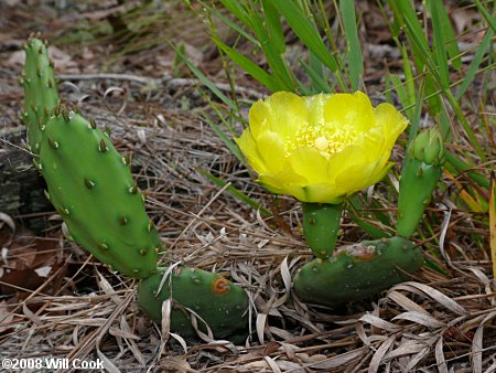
Question: Is the yellow cactus flower out past 100 centimetres from the camera? (yes/no)
Answer: no

Question: Based on this photo, what's the distance between the cactus stem segment seen at (357, 270) and the yellow cactus flower seen at (320, 145), in centimetres?
Answer: 6.1

Question: how far is it the flower petal seen at (348, 112) to the green cactus pad seen at (97, 194)
In centimetres, please.
Answer: 12.5

Question: What is the true 3D distance from the surface at (400, 268) to the surface at (14, 187), in centimetres?
Answer: 31.4

Question: Can you tell how far the green cactus pad seen at (97, 194) is from the camera, in centimetres?
Answer: 55.0

Question: depth from camera for the cactus stem segment seen at (357, 270)
In centimetres, please.
Answer: 56.0

Question: how far past the surface at (464, 284) is the surface at (24, 168), depth-wise
In centimetres, please.
Answer: 17.1

